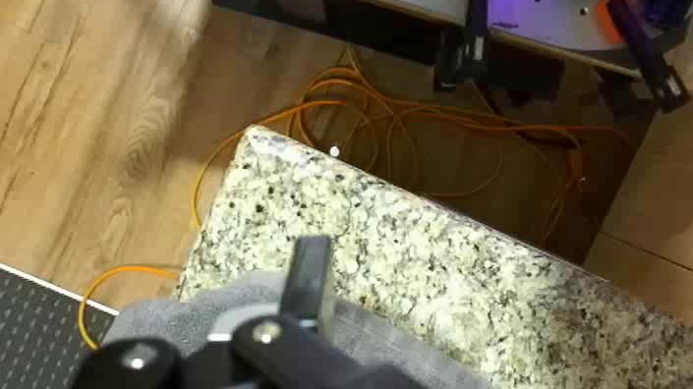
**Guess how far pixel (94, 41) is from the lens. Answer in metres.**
1.4

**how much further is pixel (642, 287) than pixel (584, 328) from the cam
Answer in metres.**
0.6

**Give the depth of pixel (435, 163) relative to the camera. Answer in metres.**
1.5

